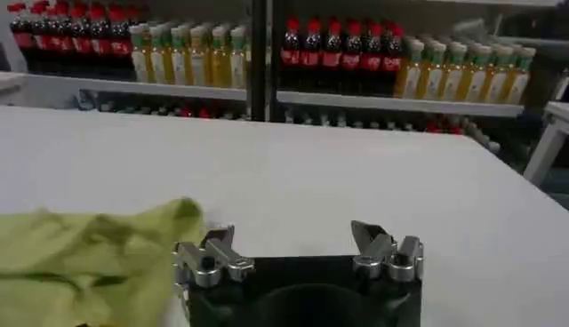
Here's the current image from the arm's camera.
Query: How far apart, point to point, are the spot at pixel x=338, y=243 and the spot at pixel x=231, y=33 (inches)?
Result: around 37.0 inches
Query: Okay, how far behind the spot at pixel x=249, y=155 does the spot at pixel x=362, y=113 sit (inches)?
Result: around 31.9 inches
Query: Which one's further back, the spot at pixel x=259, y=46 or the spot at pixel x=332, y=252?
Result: the spot at pixel x=259, y=46
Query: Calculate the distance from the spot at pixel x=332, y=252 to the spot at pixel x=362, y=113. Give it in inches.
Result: around 42.6 inches
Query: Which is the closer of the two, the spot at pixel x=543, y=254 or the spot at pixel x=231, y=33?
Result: the spot at pixel x=543, y=254
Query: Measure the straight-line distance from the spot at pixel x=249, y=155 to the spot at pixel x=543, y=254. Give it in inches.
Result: around 15.7 inches
